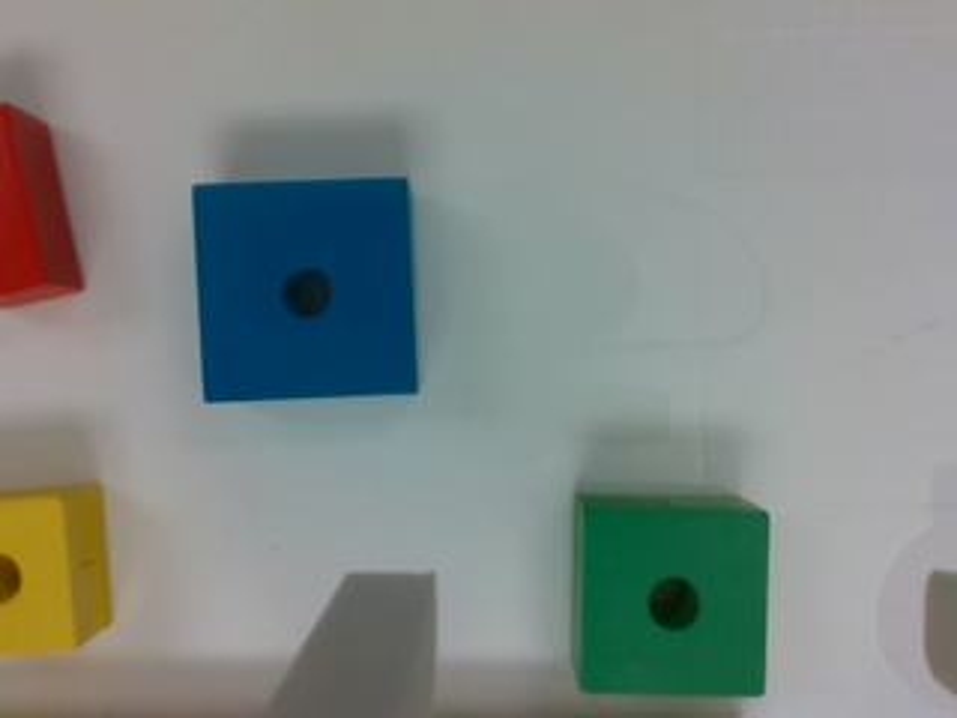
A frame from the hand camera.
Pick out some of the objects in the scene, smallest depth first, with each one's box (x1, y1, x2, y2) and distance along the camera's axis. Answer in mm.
- red block: [0, 105, 84, 308]; 293 mm
- yellow cube: [0, 485, 114, 655]; 295 mm
- blue cube: [194, 180, 419, 401]; 311 mm
- green cube: [574, 497, 769, 697]; 315 mm

